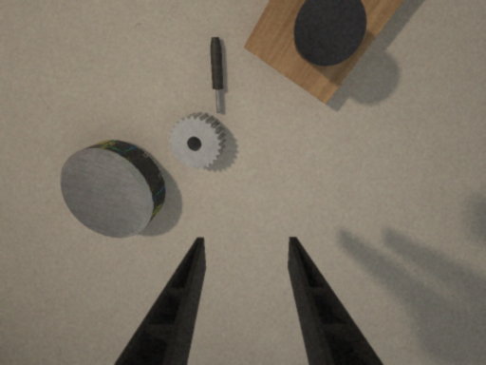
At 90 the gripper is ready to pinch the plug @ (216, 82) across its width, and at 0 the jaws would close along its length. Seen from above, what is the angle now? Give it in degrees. 90
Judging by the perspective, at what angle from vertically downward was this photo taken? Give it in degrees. 25
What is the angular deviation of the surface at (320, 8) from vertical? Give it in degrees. 90
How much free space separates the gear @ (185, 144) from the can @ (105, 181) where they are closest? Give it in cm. 2.8
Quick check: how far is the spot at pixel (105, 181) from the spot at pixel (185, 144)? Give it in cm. 7.3
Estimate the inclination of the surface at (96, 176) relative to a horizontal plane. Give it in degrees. 0
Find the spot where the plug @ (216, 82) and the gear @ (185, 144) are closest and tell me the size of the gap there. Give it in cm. 0.5
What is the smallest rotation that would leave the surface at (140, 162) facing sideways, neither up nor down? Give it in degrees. 0
